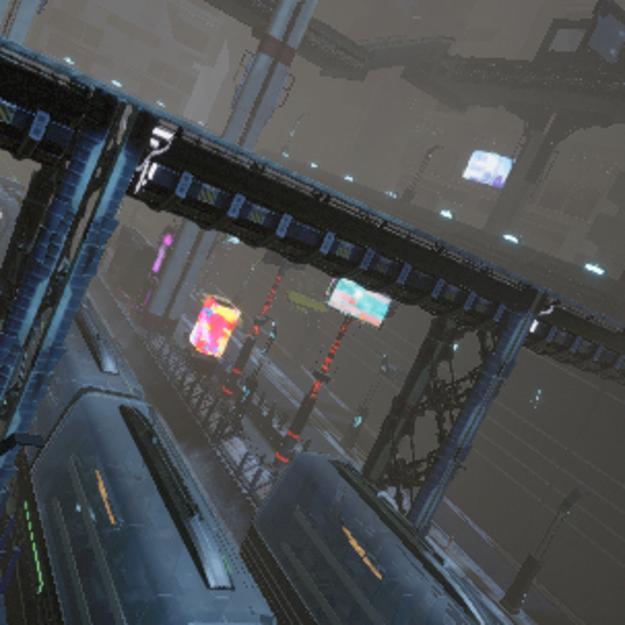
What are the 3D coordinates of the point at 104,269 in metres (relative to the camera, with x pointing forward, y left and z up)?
(50.12, 16.46, 3.55)

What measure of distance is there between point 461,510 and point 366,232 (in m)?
24.3

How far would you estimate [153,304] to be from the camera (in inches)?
1576

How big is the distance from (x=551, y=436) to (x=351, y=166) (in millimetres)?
49862

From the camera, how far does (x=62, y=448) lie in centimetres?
1708

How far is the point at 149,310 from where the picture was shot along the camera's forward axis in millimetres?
40127

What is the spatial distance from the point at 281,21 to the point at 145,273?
19676 millimetres

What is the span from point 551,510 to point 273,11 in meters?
30.7

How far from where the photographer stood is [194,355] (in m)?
36.0

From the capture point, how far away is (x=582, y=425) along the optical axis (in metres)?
32.6

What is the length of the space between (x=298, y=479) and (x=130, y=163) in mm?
11474

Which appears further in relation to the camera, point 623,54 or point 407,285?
point 623,54

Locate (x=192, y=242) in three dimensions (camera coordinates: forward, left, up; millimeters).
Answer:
(39675, 7490, 4434)

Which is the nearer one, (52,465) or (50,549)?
(50,549)

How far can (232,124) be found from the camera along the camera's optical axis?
3812 centimetres

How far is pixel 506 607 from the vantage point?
27.8m

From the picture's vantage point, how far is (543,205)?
55.9 metres

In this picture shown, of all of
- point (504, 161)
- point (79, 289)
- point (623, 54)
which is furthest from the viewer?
point (504, 161)

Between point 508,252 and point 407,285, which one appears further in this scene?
point 508,252

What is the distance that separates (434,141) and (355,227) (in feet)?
180

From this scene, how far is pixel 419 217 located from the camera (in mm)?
45084

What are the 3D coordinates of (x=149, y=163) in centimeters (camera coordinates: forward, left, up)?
(1373, 355, 323)

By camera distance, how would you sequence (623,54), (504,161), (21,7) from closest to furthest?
(21,7), (623,54), (504,161)
